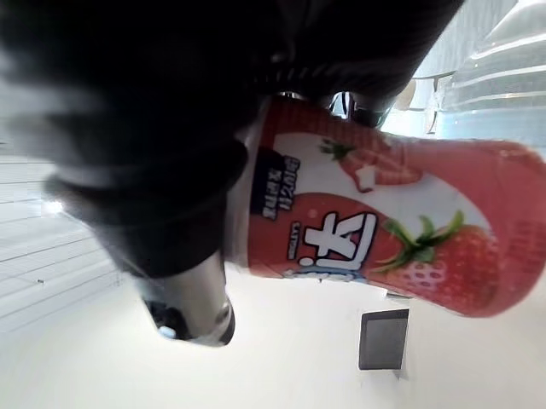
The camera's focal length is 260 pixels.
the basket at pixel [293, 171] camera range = basket not found
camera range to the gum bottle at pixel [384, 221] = 78 millimetres
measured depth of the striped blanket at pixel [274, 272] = not found
